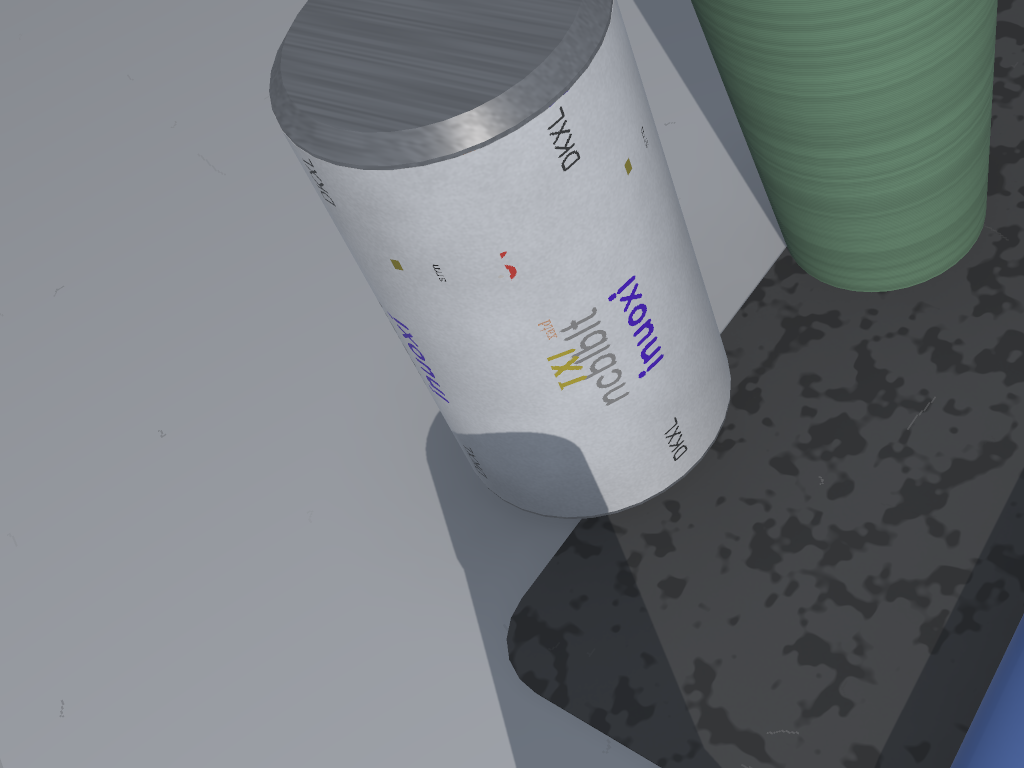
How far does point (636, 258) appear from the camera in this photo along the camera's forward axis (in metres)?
0.29

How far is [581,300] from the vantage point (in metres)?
0.29

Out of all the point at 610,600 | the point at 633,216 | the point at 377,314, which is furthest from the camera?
the point at 377,314

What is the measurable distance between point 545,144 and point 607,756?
128 millimetres

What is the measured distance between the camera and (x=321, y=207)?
1.452 ft

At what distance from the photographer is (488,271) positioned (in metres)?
0.28

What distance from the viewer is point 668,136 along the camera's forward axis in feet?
1.37

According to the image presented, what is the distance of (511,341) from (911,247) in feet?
0.36

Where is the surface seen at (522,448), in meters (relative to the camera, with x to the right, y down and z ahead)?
(0.002, 0.014, 0.324)

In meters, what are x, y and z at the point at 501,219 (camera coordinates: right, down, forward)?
(-0.002, -0.029, 0.269)

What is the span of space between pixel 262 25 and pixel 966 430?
28.5 centimetres

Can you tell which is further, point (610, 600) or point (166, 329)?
point (166, 329)

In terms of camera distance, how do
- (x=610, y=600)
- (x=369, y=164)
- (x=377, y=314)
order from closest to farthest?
(x=369, y=164), (x=610, y=600), (x=377, y=314)

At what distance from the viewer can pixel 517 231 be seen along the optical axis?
272 millimetres

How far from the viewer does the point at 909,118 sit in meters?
0.31

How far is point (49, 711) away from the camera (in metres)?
0.36

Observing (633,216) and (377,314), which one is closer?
(633,216)

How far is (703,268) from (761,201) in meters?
0.03

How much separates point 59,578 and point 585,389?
0.521 ft

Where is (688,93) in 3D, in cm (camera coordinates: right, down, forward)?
(4.9, -8.1, 42.5)

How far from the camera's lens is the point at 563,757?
1.031ft

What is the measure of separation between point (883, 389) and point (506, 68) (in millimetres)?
133
